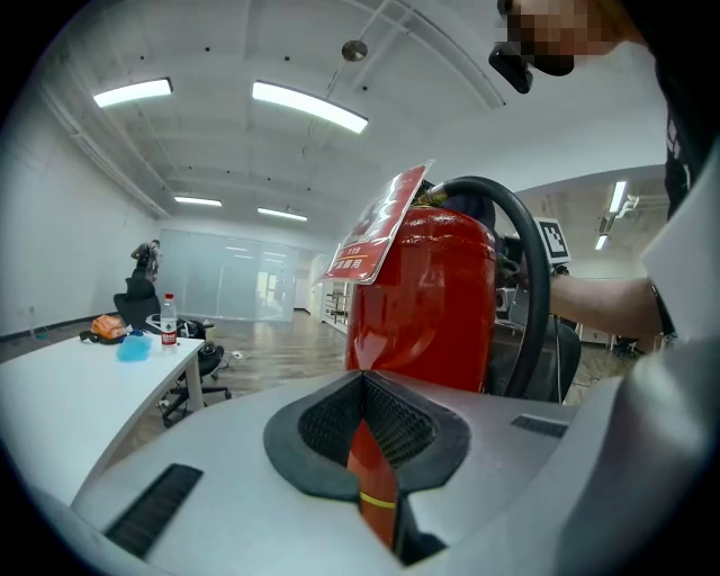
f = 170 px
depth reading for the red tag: 0.11 m
